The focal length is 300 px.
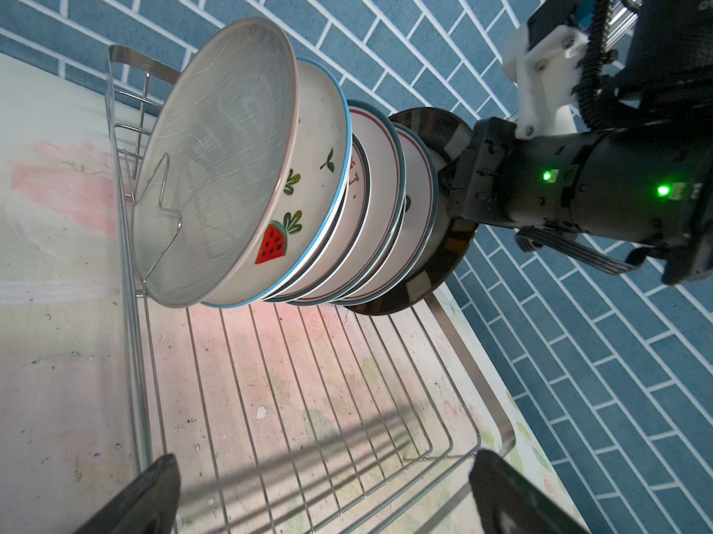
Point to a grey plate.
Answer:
(214, 161)

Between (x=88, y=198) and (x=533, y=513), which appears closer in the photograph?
(x=533, y=513)

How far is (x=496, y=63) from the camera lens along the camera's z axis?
2.035ft

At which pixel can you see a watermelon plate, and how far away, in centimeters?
[311, 185], 20.3 centimeters

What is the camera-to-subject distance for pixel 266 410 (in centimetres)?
26.2

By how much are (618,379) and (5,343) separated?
82.0 centimetres

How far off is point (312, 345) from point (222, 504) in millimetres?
172

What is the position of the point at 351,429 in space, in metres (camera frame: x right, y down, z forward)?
(-0.007, 0.164, 0.311)

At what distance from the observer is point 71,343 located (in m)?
0.195

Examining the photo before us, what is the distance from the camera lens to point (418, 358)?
0.476 meters

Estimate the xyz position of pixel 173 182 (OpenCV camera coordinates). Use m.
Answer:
(-0.154, -0.066, 0.241)

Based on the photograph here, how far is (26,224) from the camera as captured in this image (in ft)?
0.726

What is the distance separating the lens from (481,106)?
68.3cm

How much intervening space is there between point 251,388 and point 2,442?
0.161m

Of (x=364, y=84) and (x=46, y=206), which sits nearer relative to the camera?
(x=46, y=206)

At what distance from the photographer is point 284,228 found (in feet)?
0.654

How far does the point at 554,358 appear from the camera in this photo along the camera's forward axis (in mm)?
641

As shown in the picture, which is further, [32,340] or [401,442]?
[401,442]

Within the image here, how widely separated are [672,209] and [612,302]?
1.887 feet

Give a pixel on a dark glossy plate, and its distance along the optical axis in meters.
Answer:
(450, 259), 0.281 meters
